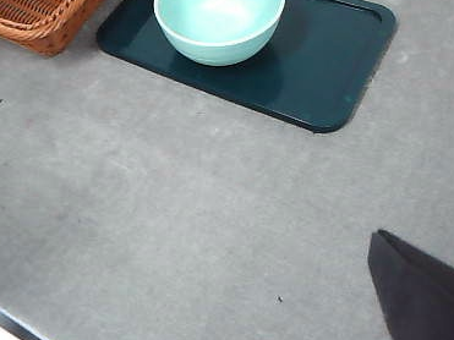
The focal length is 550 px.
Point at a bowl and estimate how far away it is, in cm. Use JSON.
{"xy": [220, 5], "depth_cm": 55.9}
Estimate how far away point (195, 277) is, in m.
0.414
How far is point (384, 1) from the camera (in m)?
0.556
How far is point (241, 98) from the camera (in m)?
0.504
